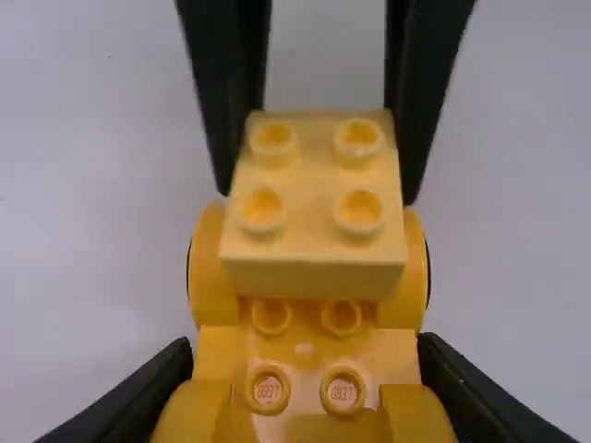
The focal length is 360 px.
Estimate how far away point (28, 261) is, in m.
0.120
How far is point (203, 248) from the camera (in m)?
0.087
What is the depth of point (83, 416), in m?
0.058
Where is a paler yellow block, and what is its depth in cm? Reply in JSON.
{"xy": [313, 197], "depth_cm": 6.9}
